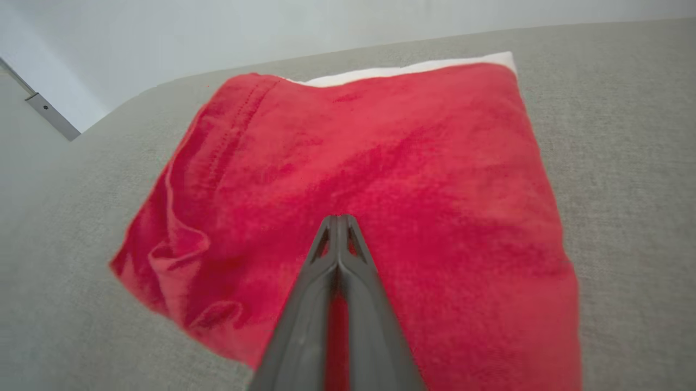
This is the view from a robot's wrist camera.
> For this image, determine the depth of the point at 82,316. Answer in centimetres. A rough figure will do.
16 centimetres.
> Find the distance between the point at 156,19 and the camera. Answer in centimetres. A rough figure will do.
61 centimetres.
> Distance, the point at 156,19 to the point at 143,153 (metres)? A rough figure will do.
0.57 metres.
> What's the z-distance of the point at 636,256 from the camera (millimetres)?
105 millimetres.
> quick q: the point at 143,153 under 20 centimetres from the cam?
Nope.
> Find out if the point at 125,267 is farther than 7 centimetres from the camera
Yep.
